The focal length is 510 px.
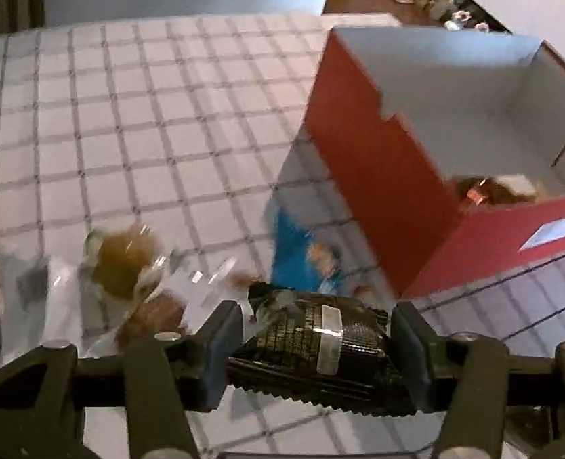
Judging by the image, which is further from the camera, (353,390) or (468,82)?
(468,82)

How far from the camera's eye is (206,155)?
0.430m

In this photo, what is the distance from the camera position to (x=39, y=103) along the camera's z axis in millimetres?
430

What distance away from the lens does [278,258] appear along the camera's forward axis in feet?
1.154

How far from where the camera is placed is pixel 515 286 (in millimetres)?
401

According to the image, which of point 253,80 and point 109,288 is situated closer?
point 109,288

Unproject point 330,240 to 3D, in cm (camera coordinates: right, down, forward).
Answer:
(3.7, 0.9, 39.8)

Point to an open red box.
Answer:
(464, 173)

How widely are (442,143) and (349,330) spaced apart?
41.6 centimetres

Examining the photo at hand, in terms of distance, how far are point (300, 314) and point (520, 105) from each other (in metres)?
0.524

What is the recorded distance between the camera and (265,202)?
41.0cm

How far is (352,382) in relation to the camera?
0.126 metres

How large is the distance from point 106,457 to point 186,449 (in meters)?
0.241

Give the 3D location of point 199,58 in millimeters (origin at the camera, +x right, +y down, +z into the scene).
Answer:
(-90, -181, 515)

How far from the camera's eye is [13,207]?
35.7 centimetres

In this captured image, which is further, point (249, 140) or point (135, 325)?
point (249, 140)

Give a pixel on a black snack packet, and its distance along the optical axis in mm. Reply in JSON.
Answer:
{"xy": [318, 342], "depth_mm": 128}

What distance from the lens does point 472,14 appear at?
229.2 cm

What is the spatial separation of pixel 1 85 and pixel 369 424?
448mm
